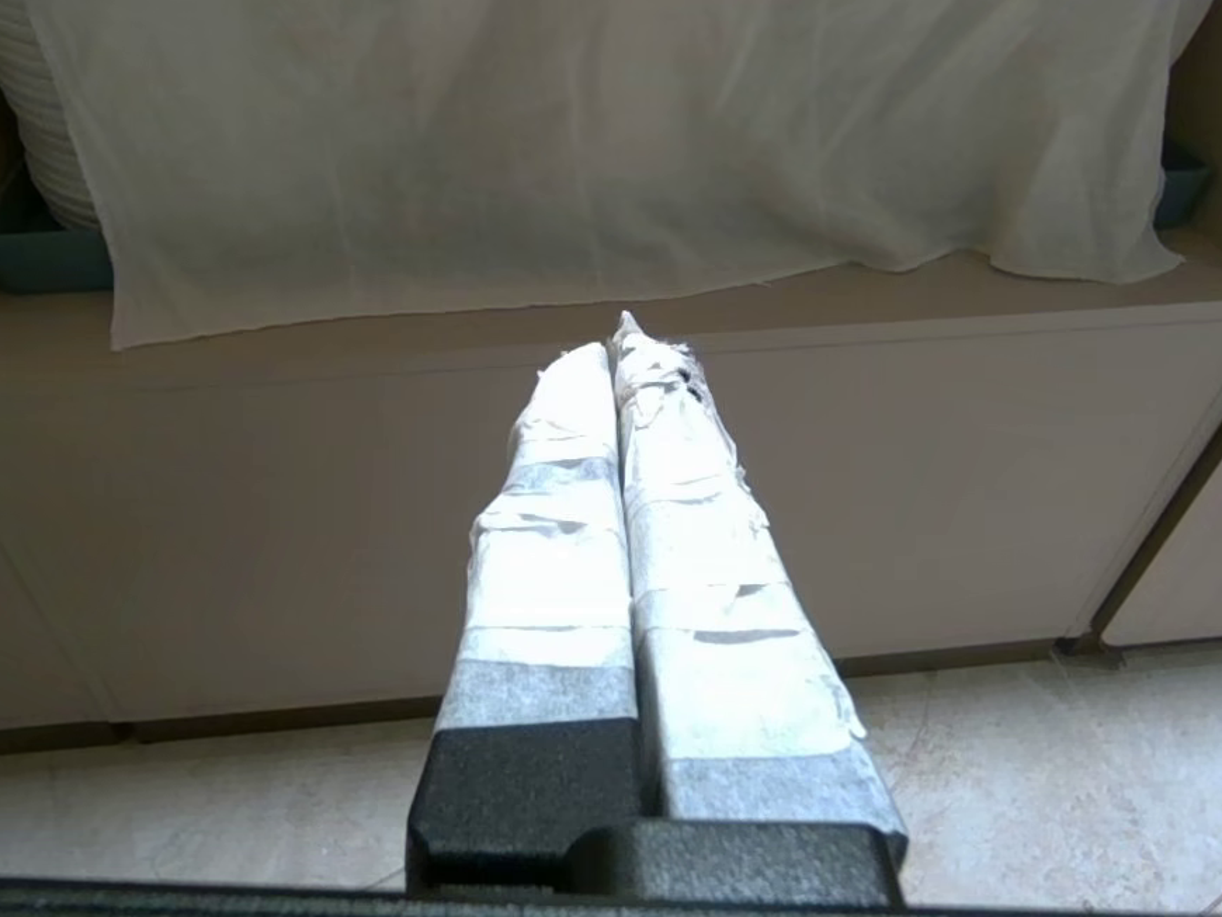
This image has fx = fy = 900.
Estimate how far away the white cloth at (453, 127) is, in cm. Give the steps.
Actual span ≈ 62.0 cm
Edge pixels: (69, 127), (1160, 127)
Span in pixels = 1160 - 69 = 1091 px
Depth = focal length * actual span / span in pixels = 900 * 62.0 / 1091 = 51.1 cm
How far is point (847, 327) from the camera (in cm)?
52.5
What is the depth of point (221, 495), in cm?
56.7
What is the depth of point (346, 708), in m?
0.744
